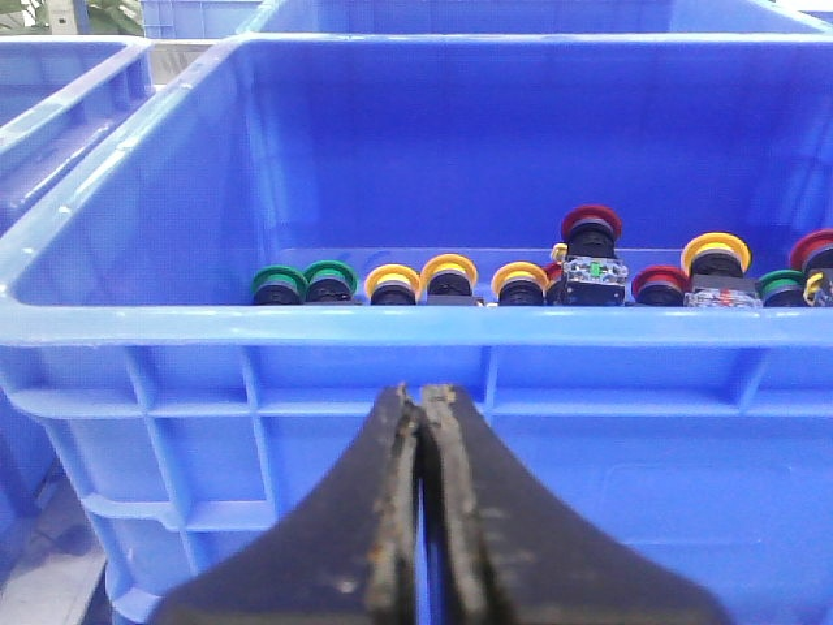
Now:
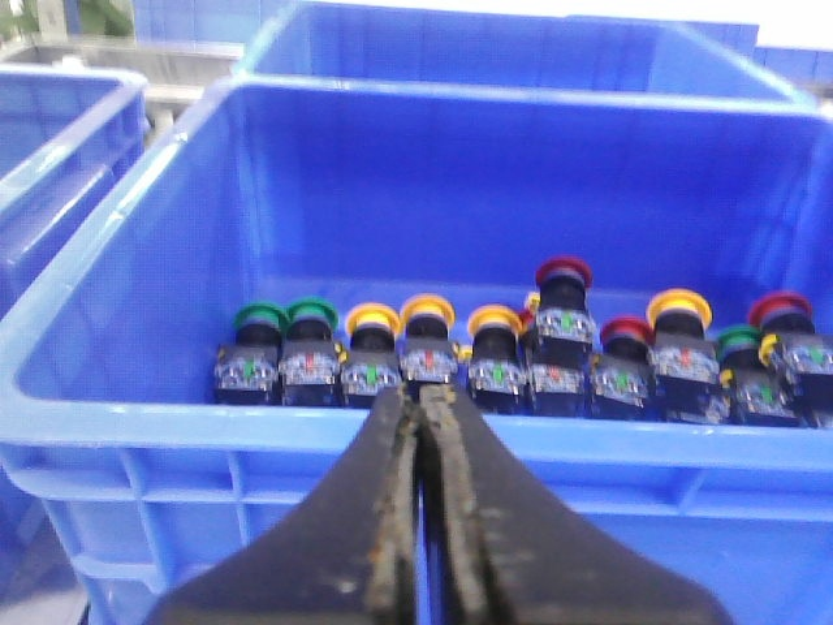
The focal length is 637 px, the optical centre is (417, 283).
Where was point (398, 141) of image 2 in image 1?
[412, 95]
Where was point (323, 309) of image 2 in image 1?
[341, 270]
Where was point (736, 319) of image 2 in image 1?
[776, 267]
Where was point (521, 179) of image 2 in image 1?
[541, 129]
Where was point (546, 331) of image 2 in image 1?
[574, 277]
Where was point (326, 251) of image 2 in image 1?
[342, 218]
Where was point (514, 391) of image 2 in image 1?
hidden
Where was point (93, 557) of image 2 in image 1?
[104, 497]
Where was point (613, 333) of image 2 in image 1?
[646, 283]
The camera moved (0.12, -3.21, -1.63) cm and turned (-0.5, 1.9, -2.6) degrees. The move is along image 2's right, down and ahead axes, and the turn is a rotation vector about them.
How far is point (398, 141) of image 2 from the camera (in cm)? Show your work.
Match in image 1: (412, 95)
Lens distortion: small
Without the rotation = (412, 95) rotated by (0.5, -1.9, 2.6) degrees = (400, 88)
Disparity in y = 88 − 141 = -53 px
Pixels from centre = 88 − 283 = -195 px
Depth = (focal length × move down − pixels from centre × move ahead) ÷ disparity = (637 × (-3.21) − (-195) × (-1.63)) ÷ (-53) = (-2044.77 − 317.85) ÷ (-53) = -2362.62 ÷ (-53) = 44.6 cm
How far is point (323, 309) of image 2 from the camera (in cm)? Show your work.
Match in image 1: (341, 270)
Lens distortion: small
Without the rotation = (341, 270) rotated by (0.5, -1.9, 2.6) degrees = (320, 260)
Disparity in y = 260 − 309 = -49 px
Pixels from centre = 260 − 283 = -23 px
Depth = (focal length × move down − pixels from centre × move ahead) ÷ disparity = (637 × (-3.21) − (-23) × (-1.63)) ÷ (-49) = (-2044.77 − 37.49) ÷ (-49) = -2082.26 ÷ (-49) = 42.5 cm
